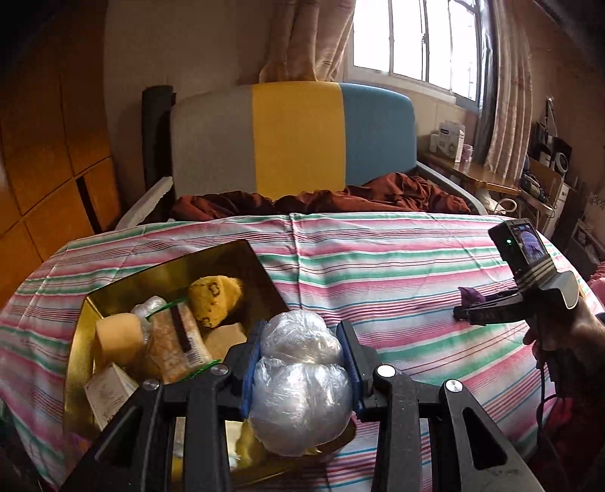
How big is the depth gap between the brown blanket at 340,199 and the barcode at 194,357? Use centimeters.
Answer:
32.3
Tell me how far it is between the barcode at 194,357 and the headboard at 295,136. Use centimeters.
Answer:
90.0
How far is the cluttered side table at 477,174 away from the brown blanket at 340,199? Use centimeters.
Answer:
98.2
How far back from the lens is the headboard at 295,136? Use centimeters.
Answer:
84.3
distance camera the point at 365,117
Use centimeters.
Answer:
83.4
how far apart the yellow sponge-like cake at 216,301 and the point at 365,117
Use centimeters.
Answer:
97.9
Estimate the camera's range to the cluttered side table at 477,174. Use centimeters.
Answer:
89.5
